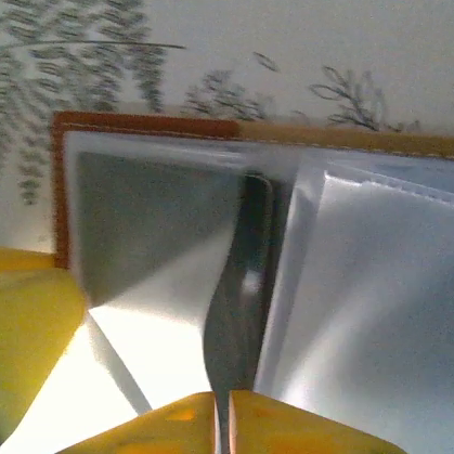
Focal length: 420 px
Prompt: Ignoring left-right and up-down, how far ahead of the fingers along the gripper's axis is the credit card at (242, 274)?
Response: Roughly 1.9 cm.

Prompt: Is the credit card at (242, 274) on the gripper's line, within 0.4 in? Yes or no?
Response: no

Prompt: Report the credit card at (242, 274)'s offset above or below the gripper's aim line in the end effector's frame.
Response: Up 2.5 cm.

